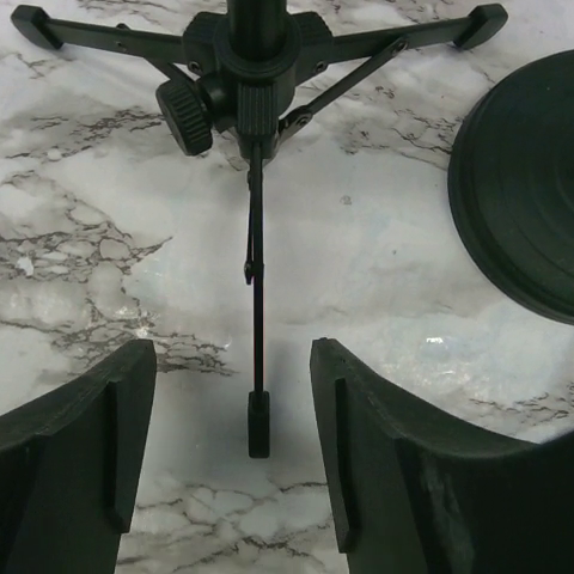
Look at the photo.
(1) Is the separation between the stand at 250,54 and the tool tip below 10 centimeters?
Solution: Yes
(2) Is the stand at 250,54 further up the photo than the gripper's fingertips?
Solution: Yes
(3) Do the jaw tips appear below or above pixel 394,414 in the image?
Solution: Above
